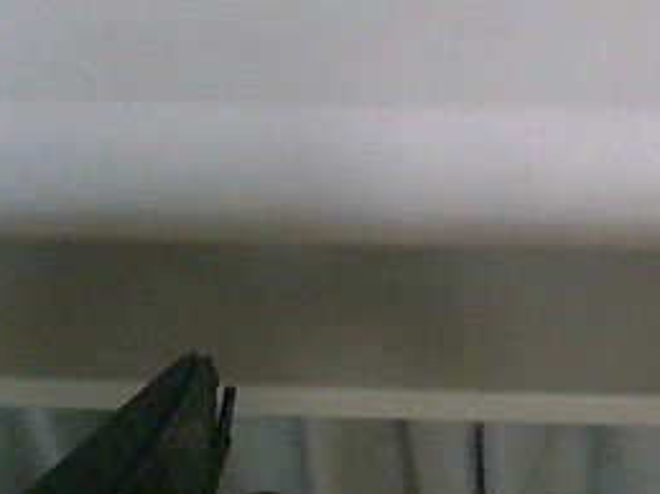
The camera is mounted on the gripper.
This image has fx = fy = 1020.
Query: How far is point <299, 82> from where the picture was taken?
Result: Approximately 222 millimetres
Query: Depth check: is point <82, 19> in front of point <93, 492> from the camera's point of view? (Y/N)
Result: N
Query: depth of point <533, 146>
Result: Approximately 198 millimetres
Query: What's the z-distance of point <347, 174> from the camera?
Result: Approximately 204 millimetres
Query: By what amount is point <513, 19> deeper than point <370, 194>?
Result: Approximately 36 millimetres
